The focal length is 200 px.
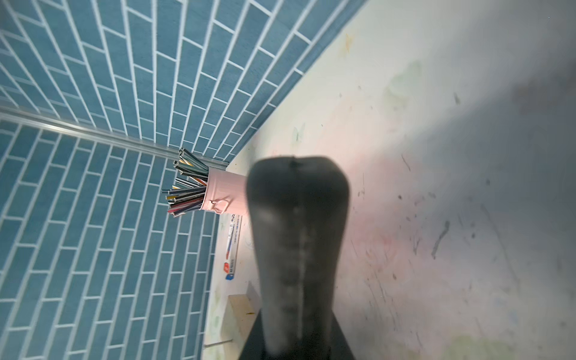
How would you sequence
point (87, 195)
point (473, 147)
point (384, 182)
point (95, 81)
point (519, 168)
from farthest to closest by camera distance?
point (87, 195), point (95, 81), point (384, 182), point (473, 147), point (519, 168)

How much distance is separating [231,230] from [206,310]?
0.38 m

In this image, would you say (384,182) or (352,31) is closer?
(384,182)

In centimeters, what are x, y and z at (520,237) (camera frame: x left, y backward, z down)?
(-14.0, -12.3, 2.9)

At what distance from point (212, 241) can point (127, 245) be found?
0.888 feet

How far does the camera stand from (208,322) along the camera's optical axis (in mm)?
647

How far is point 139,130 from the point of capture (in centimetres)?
67.9

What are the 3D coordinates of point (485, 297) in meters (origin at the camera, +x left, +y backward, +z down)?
(-0.127, -0.131, 0.067)

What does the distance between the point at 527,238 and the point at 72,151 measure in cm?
100.7

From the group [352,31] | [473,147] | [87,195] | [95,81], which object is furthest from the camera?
[87,195]

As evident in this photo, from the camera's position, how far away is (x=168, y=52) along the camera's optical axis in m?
0.40

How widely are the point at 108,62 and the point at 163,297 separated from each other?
65.1 centimetres

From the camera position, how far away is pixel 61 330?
0.55 m

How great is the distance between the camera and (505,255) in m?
0.13

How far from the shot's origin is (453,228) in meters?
0.15

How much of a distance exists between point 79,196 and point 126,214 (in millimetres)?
131

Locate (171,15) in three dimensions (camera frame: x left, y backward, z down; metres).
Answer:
(0.203, -0.341, -0.270)

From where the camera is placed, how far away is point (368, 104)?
244mm

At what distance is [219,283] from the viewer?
624mm

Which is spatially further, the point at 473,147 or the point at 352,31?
the point at 352,31

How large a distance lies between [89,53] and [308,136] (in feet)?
1.57

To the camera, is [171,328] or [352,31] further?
[171,328]

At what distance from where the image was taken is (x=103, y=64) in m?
0.44
